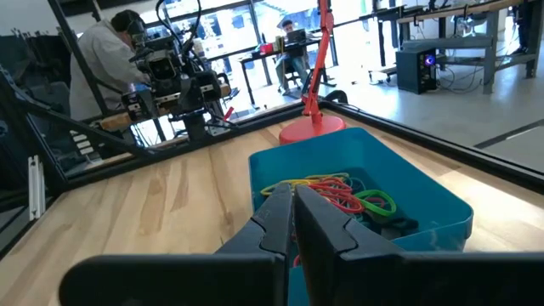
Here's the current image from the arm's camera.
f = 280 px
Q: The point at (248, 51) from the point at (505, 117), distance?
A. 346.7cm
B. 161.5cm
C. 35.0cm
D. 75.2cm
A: A
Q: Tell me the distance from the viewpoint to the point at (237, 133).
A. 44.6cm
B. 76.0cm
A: B
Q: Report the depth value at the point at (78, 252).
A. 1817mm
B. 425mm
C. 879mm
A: B
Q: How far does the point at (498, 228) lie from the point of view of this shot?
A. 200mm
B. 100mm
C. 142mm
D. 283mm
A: D
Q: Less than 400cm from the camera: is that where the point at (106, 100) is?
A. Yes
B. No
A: A
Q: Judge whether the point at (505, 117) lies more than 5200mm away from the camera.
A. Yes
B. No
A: B
